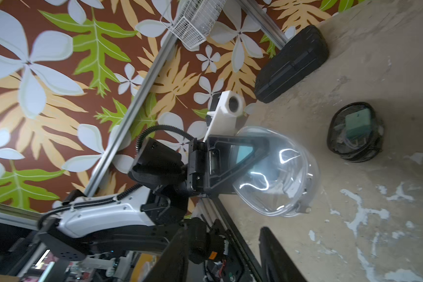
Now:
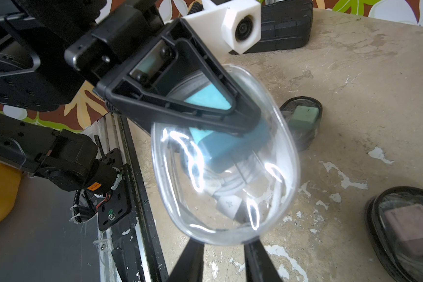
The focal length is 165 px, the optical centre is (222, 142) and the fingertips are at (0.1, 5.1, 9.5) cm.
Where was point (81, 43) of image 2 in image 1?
[189, 180]
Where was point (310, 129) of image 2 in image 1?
[370, 131]
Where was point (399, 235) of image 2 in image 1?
out of view
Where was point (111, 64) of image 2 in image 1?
[201, 178]
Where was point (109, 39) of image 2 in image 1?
[195, 169]
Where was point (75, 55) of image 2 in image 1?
[191, 185]
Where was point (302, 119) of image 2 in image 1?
[356, 126]
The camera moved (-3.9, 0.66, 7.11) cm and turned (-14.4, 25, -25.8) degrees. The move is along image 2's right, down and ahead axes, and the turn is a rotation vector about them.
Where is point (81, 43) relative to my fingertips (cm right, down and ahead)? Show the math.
In image 1: (189, 180)
Lens distortion: small, but non-square pixels can throw off triangulation
Depth by eye ~ 8.9 cm
Right of the camera ~ -7.6 cm
Down from the camera ~ -5.0 cm
From the fingertips = (right, down, depth) - fingertips = (-7.6, -5.0, 8.9) - (0.1, 5.1, 9.5) = (-7.7, -10.1, -0.6) cm
Between the fingers? no
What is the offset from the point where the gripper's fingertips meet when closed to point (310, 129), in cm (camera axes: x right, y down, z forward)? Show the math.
In image 1: (370, 131)
Lens distortion: small
Without the rotation = (370, 131) rotated by (14.4, -25, 25.8) degrees = (275, 134)
Disparity in x = 275 - 310 = -35 px
Pixels from centre = 275 - 222 = 53 px
Depth = (focal length * move right - pixels from centre * move ahead) / disparity = (165 * (-3.9) - 53 * 7.11) / (-35) = (-643.5 - 376.83) / (-35) = -1020.33 / (-35) = 29.2 cm
Right of the camera = (x - centre x) * depth / focal length = (310 - 222) * 29.2 / 165 = 15.6 cm
Down from the camera = (y - centre y) * depth / focal length = (129 - 142) * 29.2 / 165 = -2.3 cm
From the fingertips = (right, down, depth) - fingertips = (15.6, -2.3, 29.2) - (0.1, 5.1, 9.5) = (15.5, -7.4, 19.7) cm
Between the fingers? no
